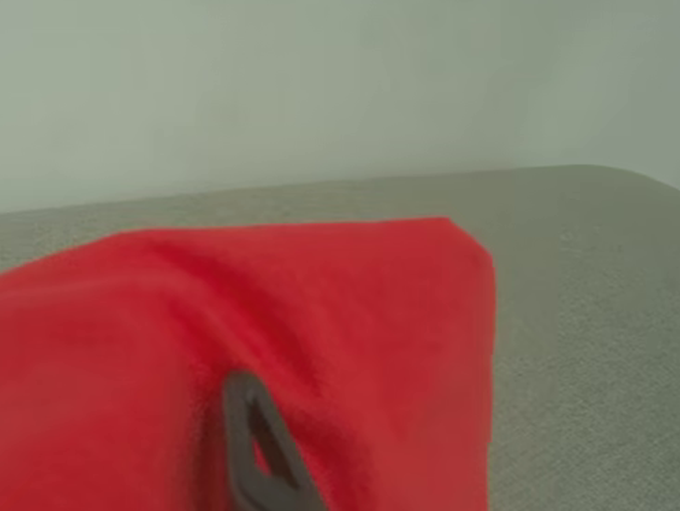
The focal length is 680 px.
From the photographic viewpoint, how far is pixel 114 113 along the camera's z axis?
37.7cm

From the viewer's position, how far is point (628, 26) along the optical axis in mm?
591

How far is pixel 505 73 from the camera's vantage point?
0.541 meters

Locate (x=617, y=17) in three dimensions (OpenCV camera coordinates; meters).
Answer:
(0.201, -0.172, 0.578)

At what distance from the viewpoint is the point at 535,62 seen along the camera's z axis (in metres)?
0.553

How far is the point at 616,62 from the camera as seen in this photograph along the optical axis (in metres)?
0.609

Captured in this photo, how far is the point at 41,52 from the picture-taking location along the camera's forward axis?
337 mm

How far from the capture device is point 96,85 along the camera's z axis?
1.190ft

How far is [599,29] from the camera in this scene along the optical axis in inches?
22.60

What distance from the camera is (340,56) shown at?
17.42 inches
